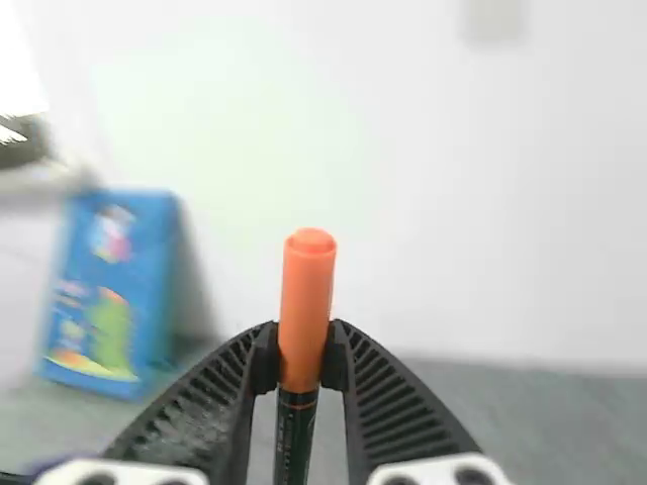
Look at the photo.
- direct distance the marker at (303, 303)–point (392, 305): 458 millimetres
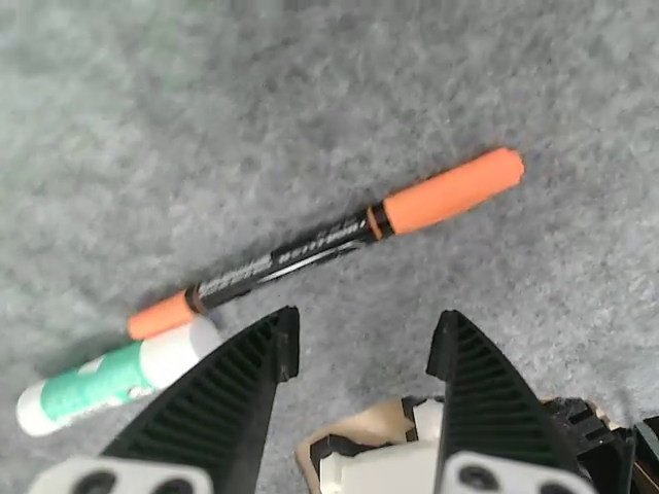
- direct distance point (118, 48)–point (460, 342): 117 millimetres
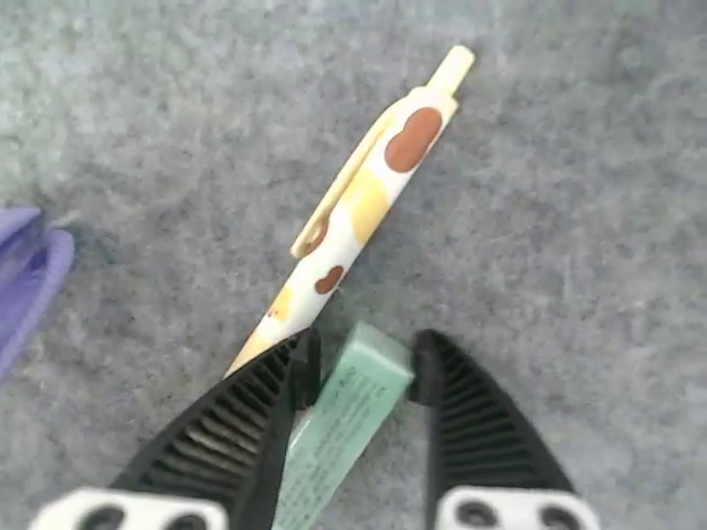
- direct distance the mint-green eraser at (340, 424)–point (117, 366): 64 millimetres
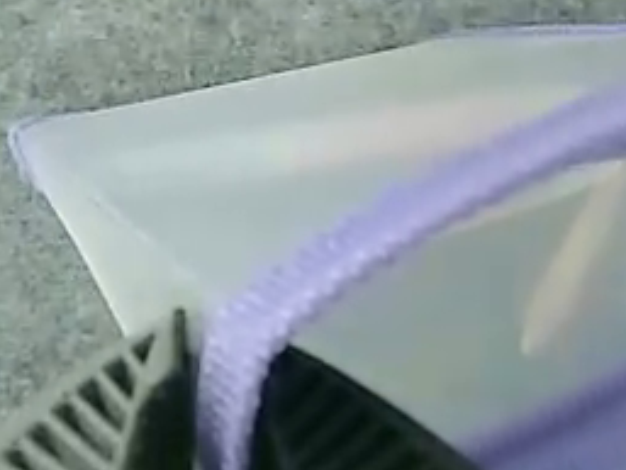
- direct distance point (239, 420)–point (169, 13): 230 millimetres
